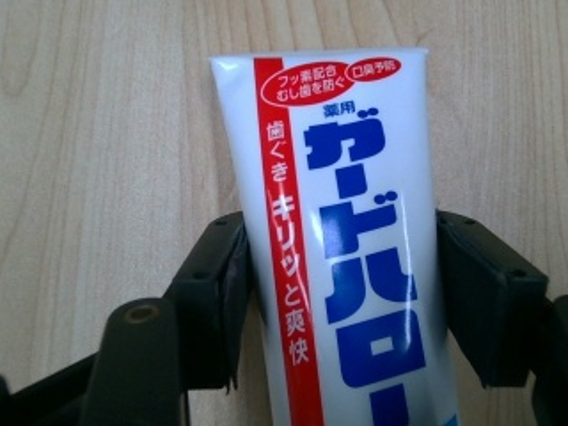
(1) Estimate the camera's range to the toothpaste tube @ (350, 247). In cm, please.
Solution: I'd estimate 7.6 centimetres.
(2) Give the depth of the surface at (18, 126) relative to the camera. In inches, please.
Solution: It's roughly 4.5 inches from the lens.
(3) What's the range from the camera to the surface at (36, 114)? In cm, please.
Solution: 11.5 centimetres.
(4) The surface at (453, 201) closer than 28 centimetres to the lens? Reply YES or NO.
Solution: YES.
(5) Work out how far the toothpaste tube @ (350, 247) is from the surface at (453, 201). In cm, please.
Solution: I get 5.4 centimetres.
